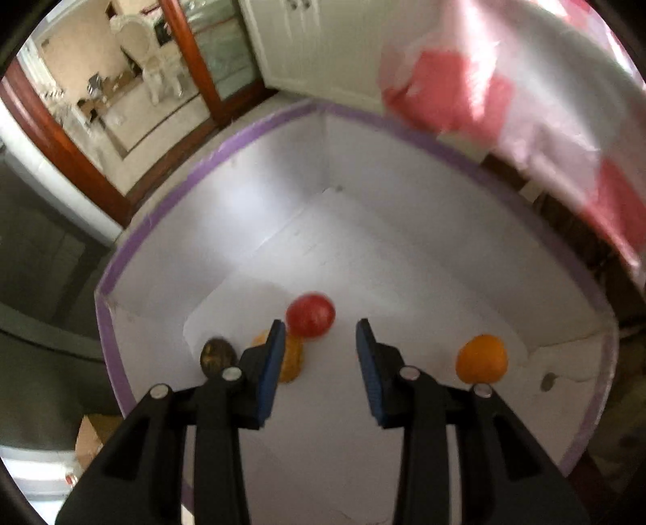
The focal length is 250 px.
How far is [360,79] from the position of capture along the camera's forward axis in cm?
72.6

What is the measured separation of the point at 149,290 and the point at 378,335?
0.203 metres

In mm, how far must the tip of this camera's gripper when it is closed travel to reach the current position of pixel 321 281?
97

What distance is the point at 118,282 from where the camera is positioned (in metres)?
0.147

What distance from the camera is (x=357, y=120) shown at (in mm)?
157

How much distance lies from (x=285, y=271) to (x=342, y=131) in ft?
0.445

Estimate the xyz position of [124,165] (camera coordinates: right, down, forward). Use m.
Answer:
(-1.314, -0.668, 1.162)

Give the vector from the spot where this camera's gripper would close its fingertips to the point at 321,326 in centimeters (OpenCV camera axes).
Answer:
(0.0, 0.8, 4.6)

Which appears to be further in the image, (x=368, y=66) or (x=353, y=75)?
(x=353, y=75)

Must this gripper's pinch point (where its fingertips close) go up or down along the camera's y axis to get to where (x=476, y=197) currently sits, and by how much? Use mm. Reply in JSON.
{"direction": "up", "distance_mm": 76}

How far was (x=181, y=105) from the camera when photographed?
1.270 meters

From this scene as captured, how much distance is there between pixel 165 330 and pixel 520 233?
0.301 metres

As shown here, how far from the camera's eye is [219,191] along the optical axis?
0.613 ft

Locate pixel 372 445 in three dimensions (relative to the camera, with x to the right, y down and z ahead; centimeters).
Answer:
(4.1, 14.7, 16.3)

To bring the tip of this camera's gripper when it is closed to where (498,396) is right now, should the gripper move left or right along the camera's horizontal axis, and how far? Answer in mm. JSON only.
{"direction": "right", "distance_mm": 57}

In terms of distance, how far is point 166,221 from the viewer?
16.4cm

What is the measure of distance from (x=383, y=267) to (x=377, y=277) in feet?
0.036

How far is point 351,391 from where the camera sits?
184mm

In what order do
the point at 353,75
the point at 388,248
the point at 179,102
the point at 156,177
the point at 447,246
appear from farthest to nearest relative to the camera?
1. the point at 179,102
2. the point at 156,177
3. the point at 353,75
4. the point at 388,248
5. the point at 447,246

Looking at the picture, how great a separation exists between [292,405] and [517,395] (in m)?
0.209

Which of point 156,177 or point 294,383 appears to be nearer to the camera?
point 294,383

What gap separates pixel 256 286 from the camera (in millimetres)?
232

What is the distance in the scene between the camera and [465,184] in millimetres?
125

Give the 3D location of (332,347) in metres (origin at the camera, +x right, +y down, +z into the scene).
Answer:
(0.008, 0.067, 0.201)

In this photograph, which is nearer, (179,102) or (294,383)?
(294,383)

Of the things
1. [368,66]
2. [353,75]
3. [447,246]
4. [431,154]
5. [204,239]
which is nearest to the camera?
[431,154]

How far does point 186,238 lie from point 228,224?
0.138 ft
